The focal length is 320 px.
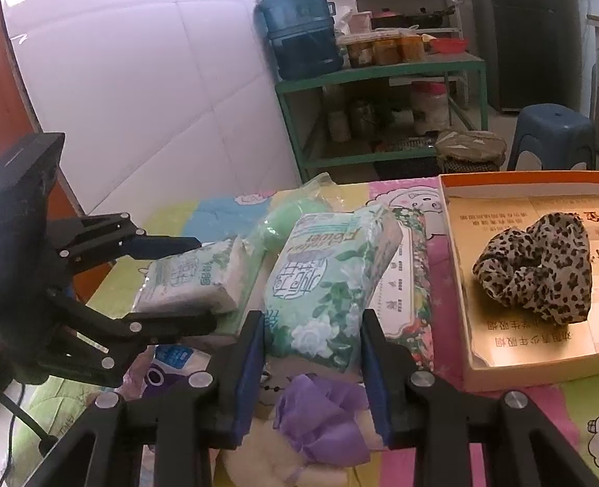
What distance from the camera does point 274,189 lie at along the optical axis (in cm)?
107.1

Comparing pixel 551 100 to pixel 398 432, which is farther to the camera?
pixel 551 100

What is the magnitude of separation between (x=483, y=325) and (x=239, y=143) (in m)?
0.79

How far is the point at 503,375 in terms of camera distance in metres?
0.14

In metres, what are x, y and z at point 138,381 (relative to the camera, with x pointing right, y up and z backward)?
(-0.111, -0.095, -0.184)

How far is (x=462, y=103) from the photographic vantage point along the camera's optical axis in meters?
1.85

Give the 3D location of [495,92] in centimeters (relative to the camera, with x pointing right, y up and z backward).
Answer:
(131.2, 100.7, -166.8)

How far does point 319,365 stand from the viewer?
102 millimetres

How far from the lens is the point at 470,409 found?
0.07 metres

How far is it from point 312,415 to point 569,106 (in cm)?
256.1

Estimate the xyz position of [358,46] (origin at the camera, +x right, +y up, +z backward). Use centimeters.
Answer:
(21.4, 72.8, -100.5)

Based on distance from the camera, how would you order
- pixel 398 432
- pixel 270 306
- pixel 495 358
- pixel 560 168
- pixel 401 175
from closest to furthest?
pixel 398 432 < pixel 270 306 < pixel 495 358 < pixel 560 168 < pixel 401 175

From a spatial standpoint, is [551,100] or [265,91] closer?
[265,91]

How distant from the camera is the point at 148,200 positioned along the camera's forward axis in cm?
51.4

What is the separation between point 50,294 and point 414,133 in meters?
1.76

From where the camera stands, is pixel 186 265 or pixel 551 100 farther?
pixel 551 100

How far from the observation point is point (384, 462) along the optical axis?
151mm

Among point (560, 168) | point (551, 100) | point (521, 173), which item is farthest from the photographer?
point (551, 100)

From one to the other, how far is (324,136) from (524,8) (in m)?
1.60

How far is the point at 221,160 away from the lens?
2.488 ft

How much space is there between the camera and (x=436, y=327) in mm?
211

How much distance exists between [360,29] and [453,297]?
155.8 centimetres
